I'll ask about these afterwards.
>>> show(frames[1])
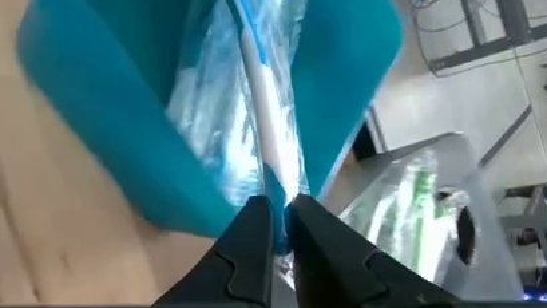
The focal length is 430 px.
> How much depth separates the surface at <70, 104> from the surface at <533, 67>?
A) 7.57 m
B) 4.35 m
B
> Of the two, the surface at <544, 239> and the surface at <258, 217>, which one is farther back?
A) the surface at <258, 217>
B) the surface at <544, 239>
B
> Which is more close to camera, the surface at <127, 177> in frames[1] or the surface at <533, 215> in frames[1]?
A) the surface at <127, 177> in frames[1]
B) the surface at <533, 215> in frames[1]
A
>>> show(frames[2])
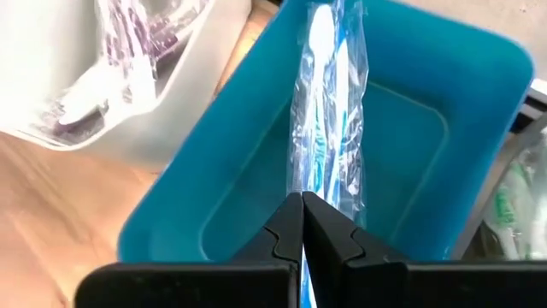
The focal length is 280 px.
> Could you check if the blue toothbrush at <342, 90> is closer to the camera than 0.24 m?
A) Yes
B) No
A
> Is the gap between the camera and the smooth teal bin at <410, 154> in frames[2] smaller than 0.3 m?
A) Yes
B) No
A
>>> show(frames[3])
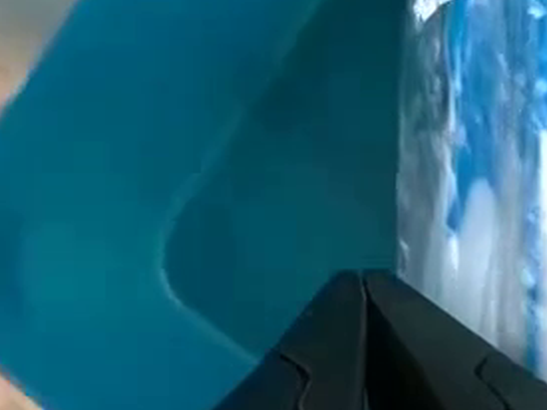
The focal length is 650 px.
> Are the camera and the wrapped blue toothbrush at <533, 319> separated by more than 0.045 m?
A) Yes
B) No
A
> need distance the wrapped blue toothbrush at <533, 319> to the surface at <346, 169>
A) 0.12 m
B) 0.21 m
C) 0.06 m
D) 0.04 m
C
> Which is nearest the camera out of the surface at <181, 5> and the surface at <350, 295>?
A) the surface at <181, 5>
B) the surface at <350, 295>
B
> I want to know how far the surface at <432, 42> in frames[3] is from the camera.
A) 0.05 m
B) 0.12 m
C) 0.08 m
B
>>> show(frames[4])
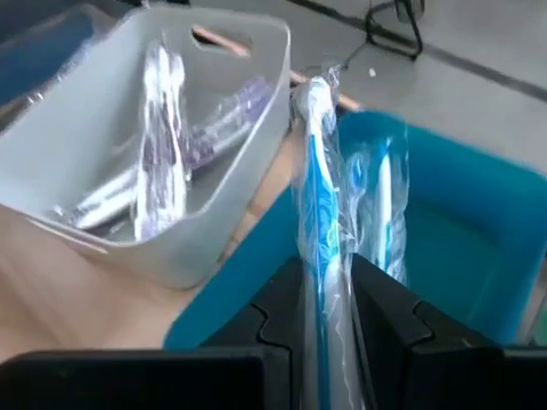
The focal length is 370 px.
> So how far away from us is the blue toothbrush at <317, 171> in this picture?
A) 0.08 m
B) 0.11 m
B
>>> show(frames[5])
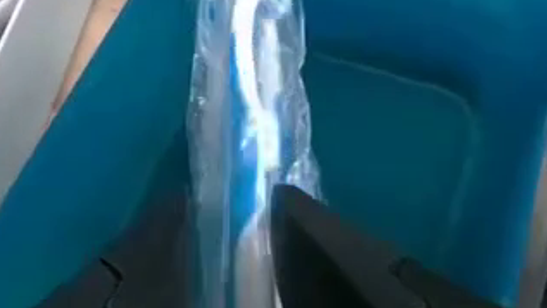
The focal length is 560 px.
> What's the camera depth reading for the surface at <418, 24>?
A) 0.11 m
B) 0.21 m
B
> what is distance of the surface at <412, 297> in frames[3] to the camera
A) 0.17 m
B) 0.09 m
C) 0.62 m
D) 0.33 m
B
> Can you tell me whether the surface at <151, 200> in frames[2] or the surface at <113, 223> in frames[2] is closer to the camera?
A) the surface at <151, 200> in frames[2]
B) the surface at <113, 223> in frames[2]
A
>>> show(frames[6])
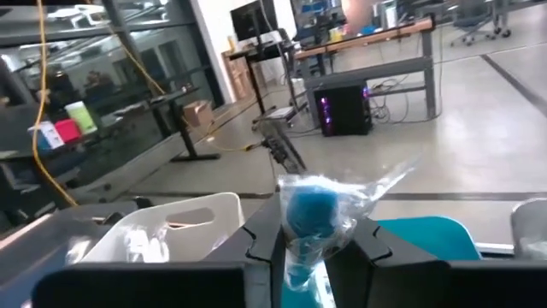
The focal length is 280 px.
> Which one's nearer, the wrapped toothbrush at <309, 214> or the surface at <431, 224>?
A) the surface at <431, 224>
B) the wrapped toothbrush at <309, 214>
B
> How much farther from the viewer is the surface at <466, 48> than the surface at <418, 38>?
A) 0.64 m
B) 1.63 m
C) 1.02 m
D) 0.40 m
B
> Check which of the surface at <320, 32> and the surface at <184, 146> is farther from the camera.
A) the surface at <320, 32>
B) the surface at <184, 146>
B
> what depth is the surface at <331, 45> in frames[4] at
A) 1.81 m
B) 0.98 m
A
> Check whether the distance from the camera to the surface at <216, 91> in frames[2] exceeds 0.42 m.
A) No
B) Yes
A
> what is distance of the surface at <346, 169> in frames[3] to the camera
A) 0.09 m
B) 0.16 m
B
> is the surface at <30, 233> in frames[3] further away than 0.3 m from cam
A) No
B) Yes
A
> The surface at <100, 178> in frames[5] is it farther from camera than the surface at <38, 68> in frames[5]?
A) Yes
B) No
B
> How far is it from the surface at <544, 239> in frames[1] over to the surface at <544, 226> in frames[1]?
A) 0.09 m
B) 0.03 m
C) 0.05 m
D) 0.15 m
A
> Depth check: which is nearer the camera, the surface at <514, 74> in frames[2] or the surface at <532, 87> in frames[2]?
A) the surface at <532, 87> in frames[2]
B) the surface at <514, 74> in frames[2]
B
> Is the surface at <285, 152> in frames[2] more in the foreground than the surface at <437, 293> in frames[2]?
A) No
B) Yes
A
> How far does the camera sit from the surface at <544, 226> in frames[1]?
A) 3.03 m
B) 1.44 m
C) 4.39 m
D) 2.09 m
A
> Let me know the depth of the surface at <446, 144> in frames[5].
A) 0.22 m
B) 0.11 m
A
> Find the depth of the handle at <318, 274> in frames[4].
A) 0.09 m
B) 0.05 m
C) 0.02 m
A
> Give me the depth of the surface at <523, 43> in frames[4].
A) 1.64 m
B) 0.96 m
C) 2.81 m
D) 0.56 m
A
